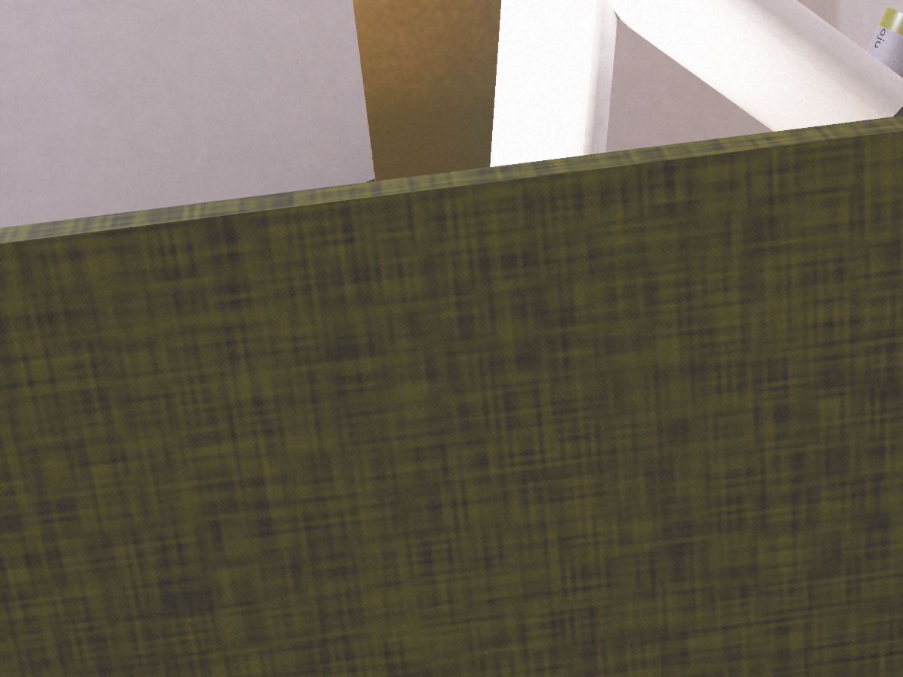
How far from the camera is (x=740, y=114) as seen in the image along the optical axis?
4006 mm

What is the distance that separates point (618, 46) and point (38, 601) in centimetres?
361.7

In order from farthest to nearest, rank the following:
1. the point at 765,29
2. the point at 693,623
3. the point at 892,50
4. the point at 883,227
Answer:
the point at 892,50 > the point at 765,29 > the point at 693,623 > the point at 883,227

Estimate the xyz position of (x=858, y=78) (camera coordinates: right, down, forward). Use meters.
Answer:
(0.259, -0.165, 1.078)

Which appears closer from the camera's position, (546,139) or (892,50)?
(546,139)

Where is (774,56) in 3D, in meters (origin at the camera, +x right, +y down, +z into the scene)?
(0.204, -0.178, 1.070)

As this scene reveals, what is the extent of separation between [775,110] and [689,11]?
0.285ft

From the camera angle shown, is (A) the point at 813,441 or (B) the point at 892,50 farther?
(B) the point at 892,50

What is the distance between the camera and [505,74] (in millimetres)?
1099

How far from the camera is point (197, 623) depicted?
2.534ft

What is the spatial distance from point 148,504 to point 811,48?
1.805 ft

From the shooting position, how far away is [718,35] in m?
1.068

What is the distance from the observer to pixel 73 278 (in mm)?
701

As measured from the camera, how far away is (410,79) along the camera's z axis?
103.07 inches

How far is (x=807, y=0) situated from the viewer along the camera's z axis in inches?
147.42

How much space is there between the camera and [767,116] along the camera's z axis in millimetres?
1097

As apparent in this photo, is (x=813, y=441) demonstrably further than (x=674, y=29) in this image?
No

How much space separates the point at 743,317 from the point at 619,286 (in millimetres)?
58

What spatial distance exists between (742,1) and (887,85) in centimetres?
11.0

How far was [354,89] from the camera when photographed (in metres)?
4.547

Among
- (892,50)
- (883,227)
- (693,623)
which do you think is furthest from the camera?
(892,50)

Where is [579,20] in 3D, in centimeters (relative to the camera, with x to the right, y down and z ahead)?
(8.1, -20.1, 107.1)

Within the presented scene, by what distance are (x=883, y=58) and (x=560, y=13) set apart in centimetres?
35.5
